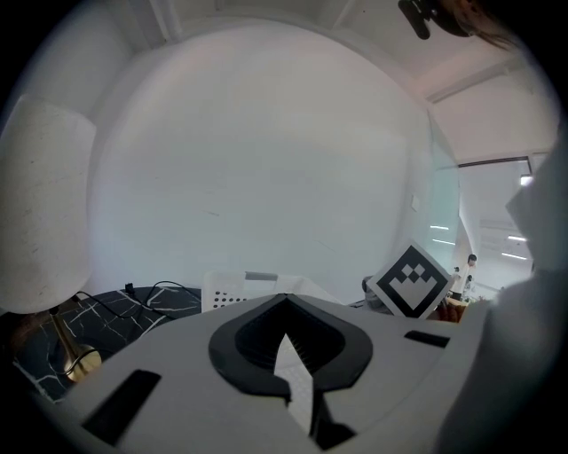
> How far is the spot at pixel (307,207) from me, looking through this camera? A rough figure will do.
Around 0.51 metres.
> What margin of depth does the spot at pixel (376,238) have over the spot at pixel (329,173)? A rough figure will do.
That's about 0.09 metres.
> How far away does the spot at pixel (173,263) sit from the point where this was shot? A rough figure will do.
Close to 0.43 metres.
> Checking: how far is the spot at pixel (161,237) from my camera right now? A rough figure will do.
About 0.41 metres from the camera.
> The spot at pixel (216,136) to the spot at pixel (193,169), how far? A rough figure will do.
0.15 metres
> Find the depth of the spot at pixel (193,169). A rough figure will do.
It's about 0.41 metres away.
